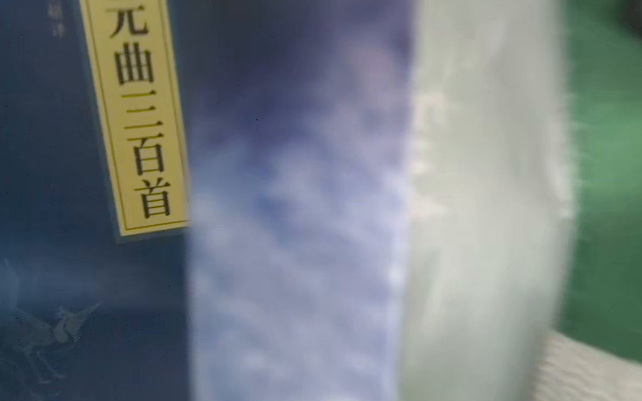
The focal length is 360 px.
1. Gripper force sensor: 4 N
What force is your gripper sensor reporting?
4 N
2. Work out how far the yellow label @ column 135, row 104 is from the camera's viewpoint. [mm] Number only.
134
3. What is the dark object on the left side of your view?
A book
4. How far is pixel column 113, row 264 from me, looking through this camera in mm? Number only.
139
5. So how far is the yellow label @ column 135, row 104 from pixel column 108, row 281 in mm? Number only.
68
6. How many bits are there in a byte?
Eight
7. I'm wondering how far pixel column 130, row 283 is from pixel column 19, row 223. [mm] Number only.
45
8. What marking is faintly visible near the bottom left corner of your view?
A bird design
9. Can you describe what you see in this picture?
A dark blue book with Chinese characters on a yellow label is on the left, next to a blurry blue and white surface, a pale greyish object and something green on the right.
